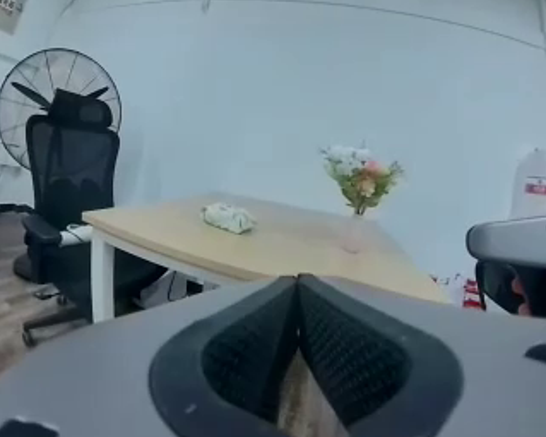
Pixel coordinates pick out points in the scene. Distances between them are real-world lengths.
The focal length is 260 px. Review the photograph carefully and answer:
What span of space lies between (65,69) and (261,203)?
1.443 meters

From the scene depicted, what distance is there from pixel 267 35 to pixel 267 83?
35.5 cm

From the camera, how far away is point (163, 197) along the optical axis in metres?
1.770

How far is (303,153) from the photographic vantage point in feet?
4.986

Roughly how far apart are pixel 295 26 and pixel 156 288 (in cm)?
187.4

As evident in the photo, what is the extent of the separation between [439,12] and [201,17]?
1733mm

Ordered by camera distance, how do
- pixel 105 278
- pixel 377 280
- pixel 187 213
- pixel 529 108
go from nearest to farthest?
pixel 377 280
pixel 105 278
pixel 187 213
pixel 529 108

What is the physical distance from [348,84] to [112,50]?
6.466ft

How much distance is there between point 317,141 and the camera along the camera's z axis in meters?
1.491

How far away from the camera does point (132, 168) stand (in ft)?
5.891

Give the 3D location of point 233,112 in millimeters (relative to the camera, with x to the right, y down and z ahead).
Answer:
(-266, -677, 1568)

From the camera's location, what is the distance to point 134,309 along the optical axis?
1514 mm

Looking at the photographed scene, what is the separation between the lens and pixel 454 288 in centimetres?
135.1

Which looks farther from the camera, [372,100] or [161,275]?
[372,100]

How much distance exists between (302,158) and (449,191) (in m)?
0.942

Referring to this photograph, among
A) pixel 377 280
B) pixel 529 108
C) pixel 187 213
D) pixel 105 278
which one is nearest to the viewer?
pixel 377 280

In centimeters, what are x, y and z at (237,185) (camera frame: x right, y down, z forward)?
(-23.1, -20.3, 164.0)

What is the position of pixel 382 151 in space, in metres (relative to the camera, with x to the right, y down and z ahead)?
(0.657, -0.383, 1.422)

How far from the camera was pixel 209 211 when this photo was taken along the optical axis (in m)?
0.874

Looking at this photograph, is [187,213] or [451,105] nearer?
[187,213]

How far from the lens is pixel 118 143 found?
1.343 metres

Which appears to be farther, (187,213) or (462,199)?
(462,199)

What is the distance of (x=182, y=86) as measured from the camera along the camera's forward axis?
63.68 inches
